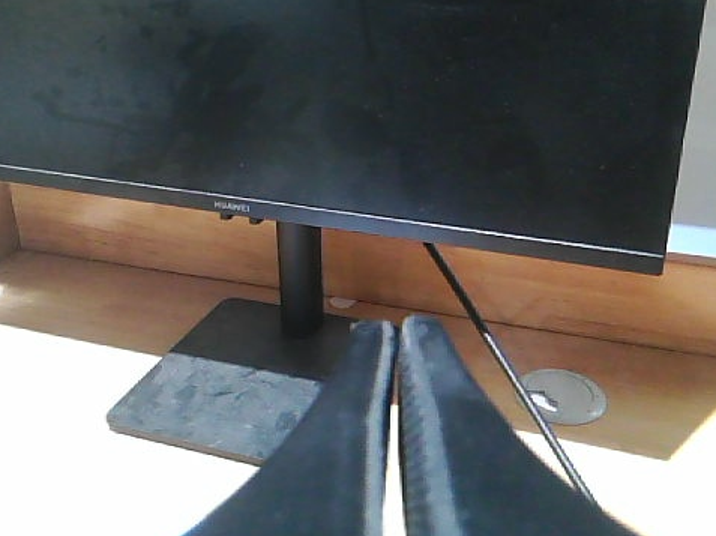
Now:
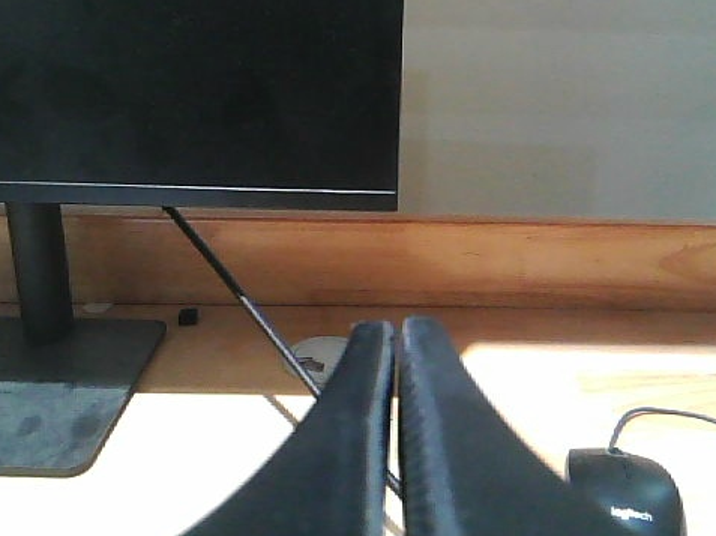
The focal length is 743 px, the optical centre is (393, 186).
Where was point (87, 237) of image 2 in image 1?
[339, 238]
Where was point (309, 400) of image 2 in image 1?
[537, 437]
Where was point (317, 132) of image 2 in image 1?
[581, 185]
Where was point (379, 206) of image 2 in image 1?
[639, 267]
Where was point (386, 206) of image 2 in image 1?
[648, 269]
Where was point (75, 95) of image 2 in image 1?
[350, 131]
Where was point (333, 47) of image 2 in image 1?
[610, 99]
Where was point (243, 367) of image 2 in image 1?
hidden
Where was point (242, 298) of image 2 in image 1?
[484, 332]
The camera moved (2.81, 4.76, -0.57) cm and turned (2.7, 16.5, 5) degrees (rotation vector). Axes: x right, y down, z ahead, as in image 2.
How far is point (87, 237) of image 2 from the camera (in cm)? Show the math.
In image 1: (339, 238)
Lens distortion: small
Corrected for the turn = (339, 238) rotated by (-2.7, -16.5, -5) degrees = (119, 293)
Disparity in y = 293 − 237 = 56 px
Pixels from centre = 293 − 186 = 107 px
Depth = (focal length × move down − pixels from centre × move ahead) / disparity = (743 × 4.76 − 107 × (-0.57)) / 56 = (3536.68 − (-60.99)) / 56 = 3597.67 / 56 = 64.2 cm
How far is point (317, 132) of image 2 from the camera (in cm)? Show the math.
In image 1: (581, 185)
Lens distortion: small
Corrected for the turn = (581, 185) rotated by (-2.7, -16.5, -5) degrees = (364, 213)
Disparity in y = 213 − 132 = 81 px
Pixels from centre = 213 − 186 = 27 px
Depth = (focal length × move down − pixels from centre × move ahead) / disparity = (743 × 4.76 − 27 × (-0.57)) / 81 = (3536.68 − (-15.39)) / 81 = 3552.07 / 81 = 43.9 cm
